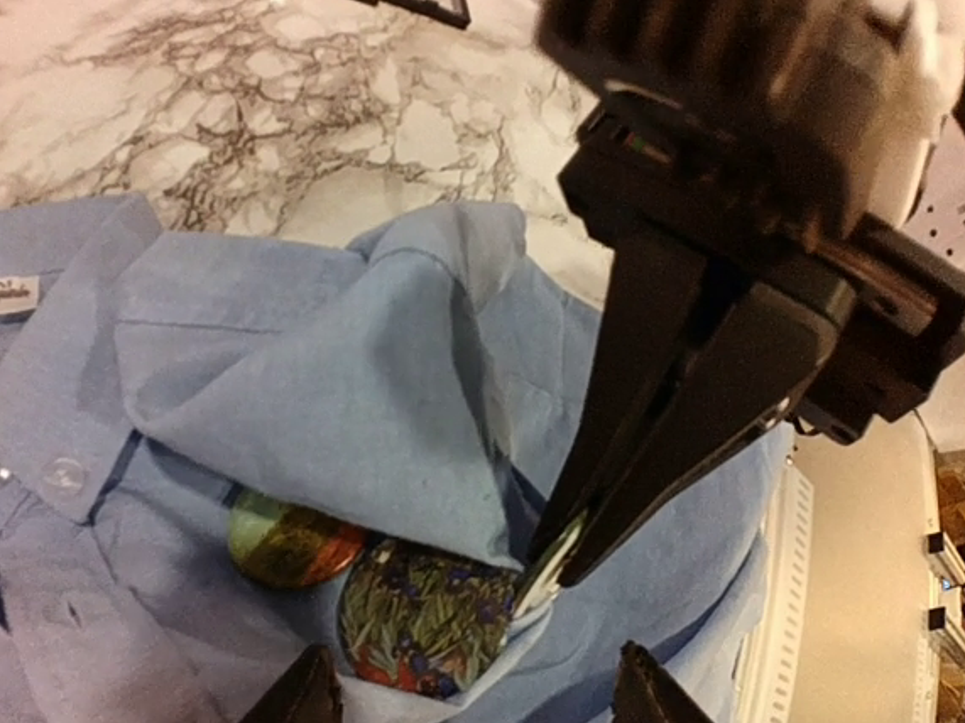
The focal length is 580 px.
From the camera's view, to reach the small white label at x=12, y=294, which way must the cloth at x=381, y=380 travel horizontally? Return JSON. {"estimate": "left"}
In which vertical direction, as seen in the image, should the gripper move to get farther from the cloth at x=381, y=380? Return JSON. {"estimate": "down"}
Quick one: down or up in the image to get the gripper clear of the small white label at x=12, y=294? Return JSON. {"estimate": "down"}
